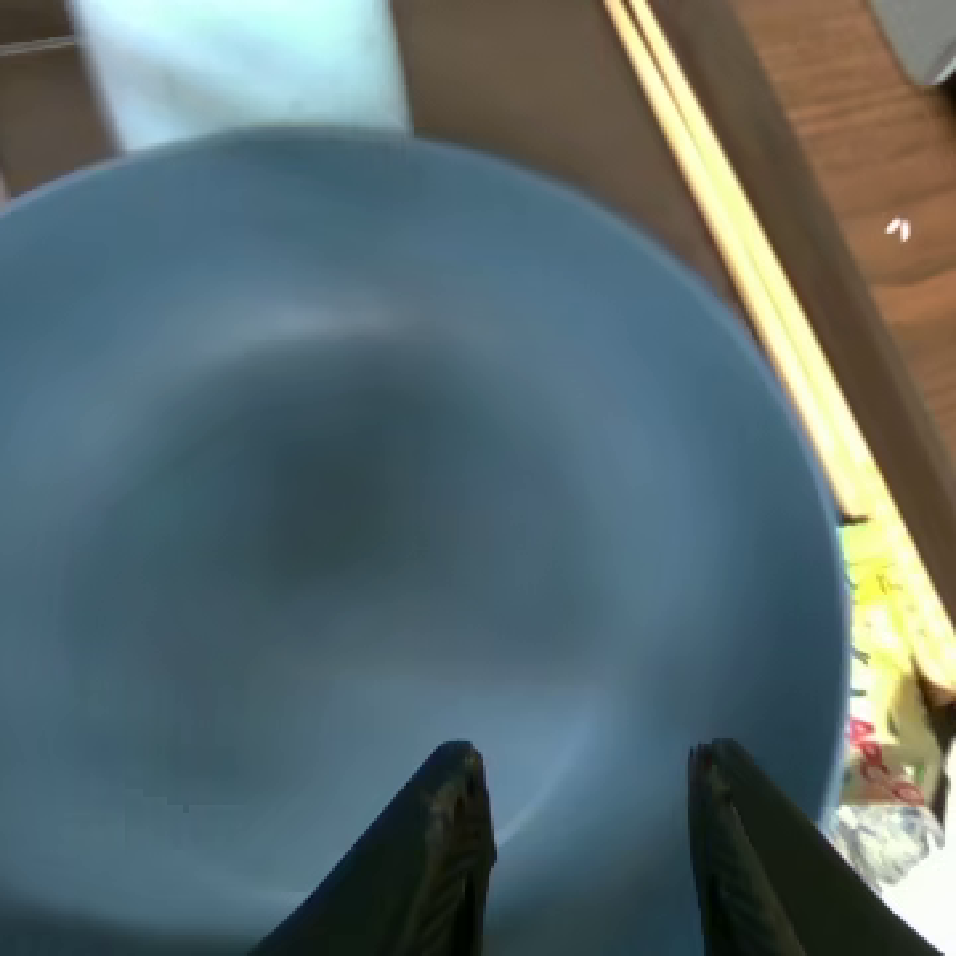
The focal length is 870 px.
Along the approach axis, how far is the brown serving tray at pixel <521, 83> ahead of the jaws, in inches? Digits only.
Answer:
8.1
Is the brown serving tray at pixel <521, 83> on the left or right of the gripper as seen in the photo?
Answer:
left
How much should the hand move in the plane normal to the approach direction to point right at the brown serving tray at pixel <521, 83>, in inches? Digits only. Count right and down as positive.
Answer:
(-0.8, -2.6)
